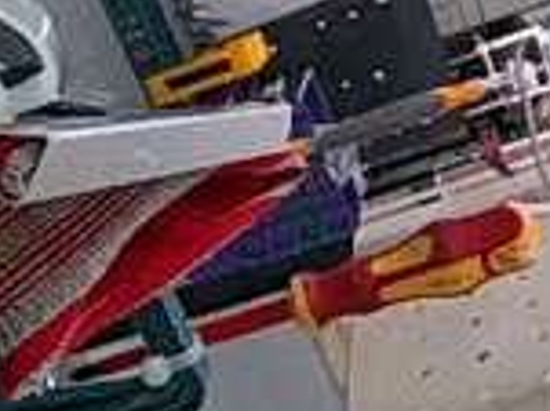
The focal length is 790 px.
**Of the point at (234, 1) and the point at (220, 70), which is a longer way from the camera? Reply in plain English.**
My answer is the point at (234, 1).

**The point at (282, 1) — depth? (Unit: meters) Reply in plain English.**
It's about 3.95 m away.

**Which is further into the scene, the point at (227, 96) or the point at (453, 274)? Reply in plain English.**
the point at (227, 96)

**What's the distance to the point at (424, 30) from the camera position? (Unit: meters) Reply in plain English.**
The camera is 3.05 m from the point at (424, 30).

